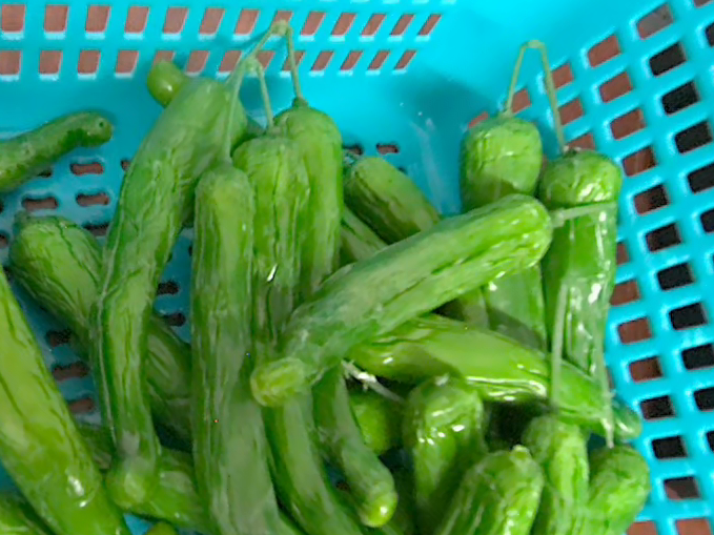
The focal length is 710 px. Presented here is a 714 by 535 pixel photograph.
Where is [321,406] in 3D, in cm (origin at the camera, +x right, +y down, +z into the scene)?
(-1.0, 3.3, 17.5)

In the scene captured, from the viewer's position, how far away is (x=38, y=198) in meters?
0.181

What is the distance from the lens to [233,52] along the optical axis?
0.198 meters

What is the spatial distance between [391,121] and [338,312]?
0.095 meters

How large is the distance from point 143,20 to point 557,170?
116mm

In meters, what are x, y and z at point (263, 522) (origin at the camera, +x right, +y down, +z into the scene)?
(-0.020, 0.050, 0.142)

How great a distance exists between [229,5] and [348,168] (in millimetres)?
58

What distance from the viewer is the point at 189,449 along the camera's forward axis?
0.168 m

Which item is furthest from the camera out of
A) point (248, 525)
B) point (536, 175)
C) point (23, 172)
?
point (536, 175)

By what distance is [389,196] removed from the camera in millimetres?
213

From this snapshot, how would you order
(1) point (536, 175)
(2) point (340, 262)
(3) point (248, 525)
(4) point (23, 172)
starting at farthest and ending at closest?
(1) point (536, 175) → (2) point (340, 262) → (4) point (23, 172) → (3) point (248, 525)

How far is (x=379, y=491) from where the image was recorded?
165mm

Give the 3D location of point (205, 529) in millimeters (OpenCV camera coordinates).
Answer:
(-36, 58, 158)

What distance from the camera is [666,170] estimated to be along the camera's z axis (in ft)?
0.698

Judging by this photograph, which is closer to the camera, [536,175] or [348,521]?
[348,521]

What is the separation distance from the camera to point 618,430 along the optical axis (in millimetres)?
208

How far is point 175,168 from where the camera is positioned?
0.538ft

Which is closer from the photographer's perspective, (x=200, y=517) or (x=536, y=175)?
(x=200, y=517)

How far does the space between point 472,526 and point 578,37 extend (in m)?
0.132

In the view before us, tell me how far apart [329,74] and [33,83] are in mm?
91

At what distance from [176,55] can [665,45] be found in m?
0.128

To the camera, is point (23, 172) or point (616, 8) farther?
point (616, 8)

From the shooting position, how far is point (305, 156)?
0.188 meters
